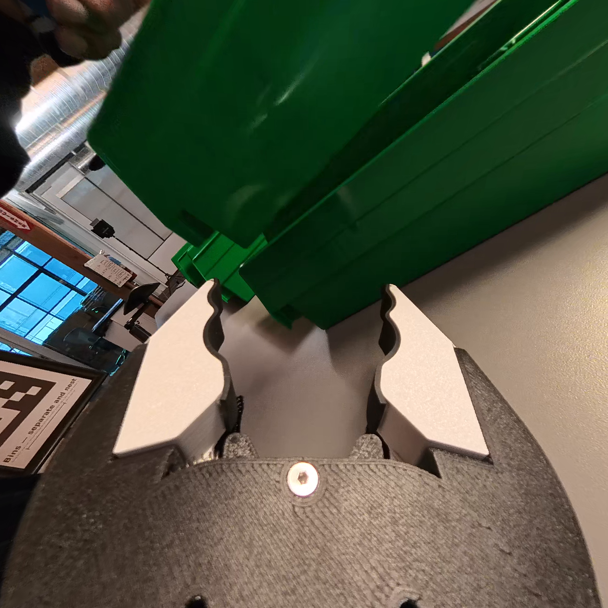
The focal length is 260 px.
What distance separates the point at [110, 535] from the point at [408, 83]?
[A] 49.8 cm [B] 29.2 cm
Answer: B
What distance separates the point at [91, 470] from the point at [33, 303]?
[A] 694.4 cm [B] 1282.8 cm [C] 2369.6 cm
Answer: A
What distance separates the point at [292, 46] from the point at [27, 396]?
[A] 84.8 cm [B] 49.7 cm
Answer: A
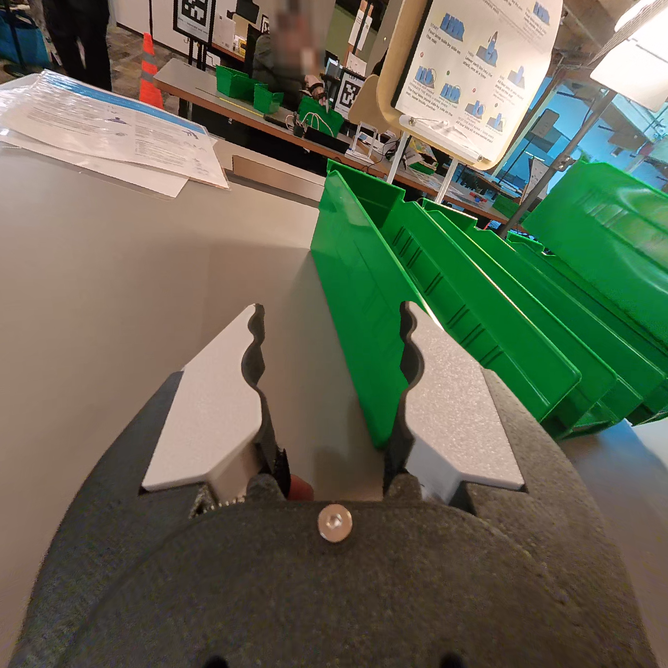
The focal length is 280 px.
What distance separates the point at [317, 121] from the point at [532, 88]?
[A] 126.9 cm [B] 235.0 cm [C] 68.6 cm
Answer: A
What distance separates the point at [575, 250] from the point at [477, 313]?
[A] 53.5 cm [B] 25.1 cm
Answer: B
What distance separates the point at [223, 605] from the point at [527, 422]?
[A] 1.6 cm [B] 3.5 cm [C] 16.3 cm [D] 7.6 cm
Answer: D
